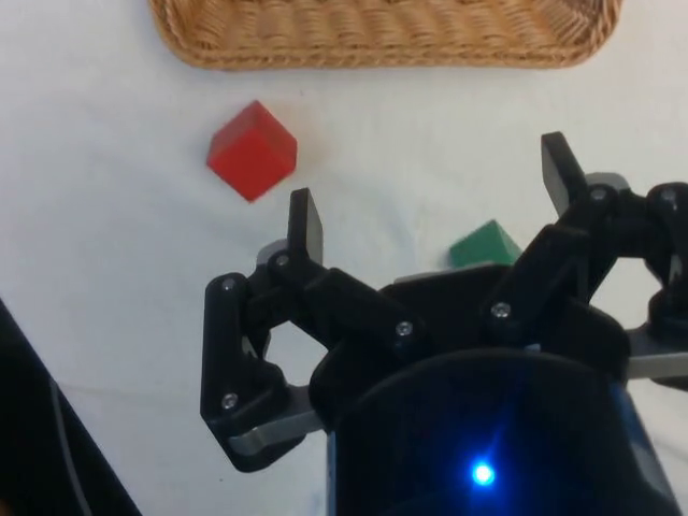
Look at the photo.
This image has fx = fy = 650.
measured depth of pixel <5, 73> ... 19.6 in.
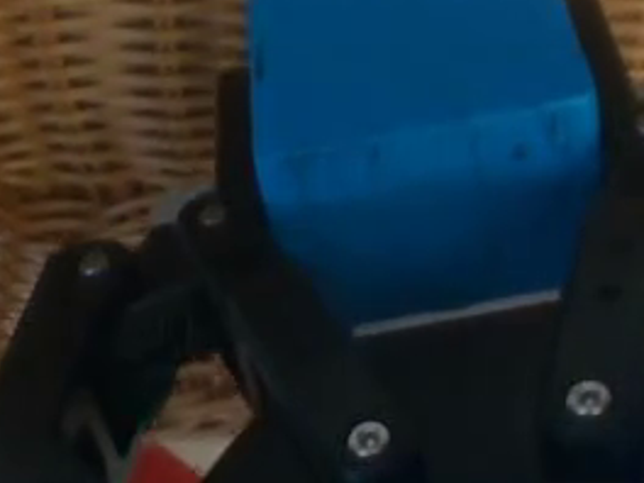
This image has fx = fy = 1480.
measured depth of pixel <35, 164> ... 13.0 in.
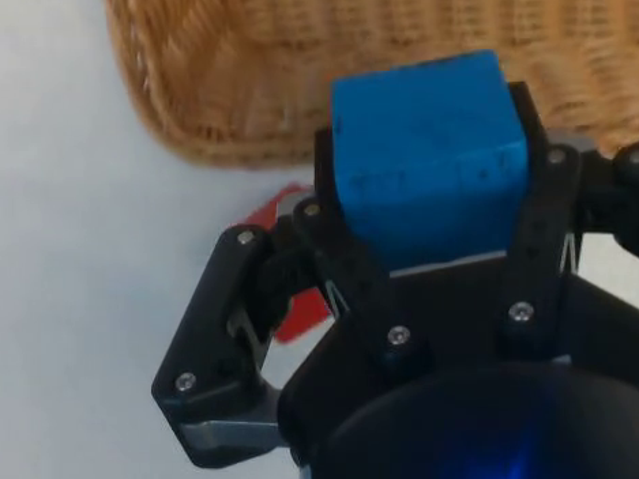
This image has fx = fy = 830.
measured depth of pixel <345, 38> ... 14.1 in.
